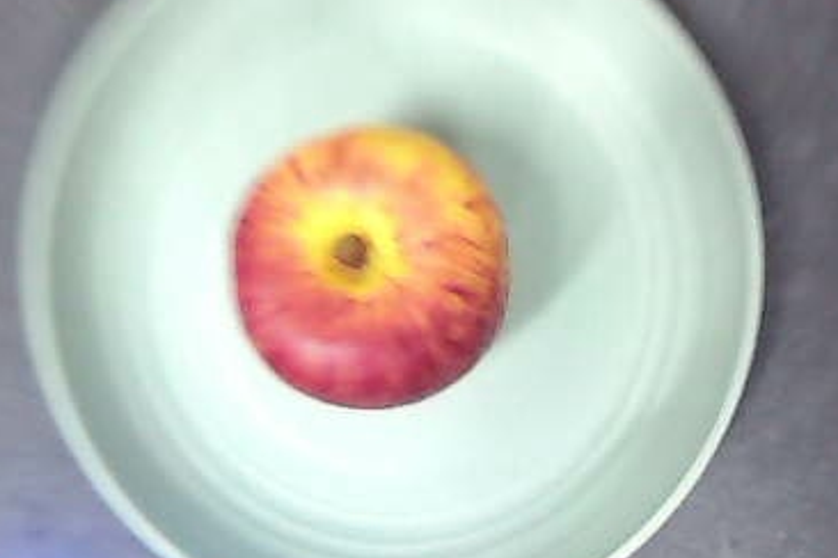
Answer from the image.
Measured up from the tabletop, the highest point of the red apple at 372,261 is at 7.0 cm.
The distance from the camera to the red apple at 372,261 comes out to 23.7 cm.
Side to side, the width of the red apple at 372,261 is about 6.4 cm.
